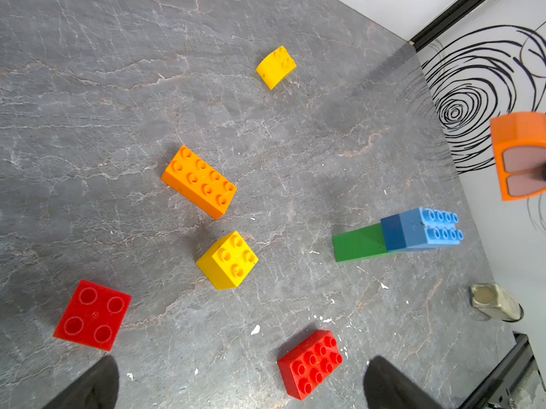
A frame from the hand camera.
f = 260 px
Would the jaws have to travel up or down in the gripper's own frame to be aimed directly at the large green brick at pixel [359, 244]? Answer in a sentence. For pointing at the large green brick at pixel [359, 244], the required vertical shift in the end effector's frame is down.
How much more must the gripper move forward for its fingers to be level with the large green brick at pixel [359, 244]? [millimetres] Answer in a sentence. Projected onto the approach axis, the distance from the fingertips to the large green brick at pixel [359, 244] comes to 190 millimeters.
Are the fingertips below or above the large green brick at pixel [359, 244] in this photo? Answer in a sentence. In the photo, the fingertips are below the large green brick at pixel [359, 244].
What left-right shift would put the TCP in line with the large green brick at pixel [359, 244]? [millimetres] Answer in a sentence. Relative to the jaws, the side-to-side position of the large green brick at pixel [359, 244] is 134 millimeters right.
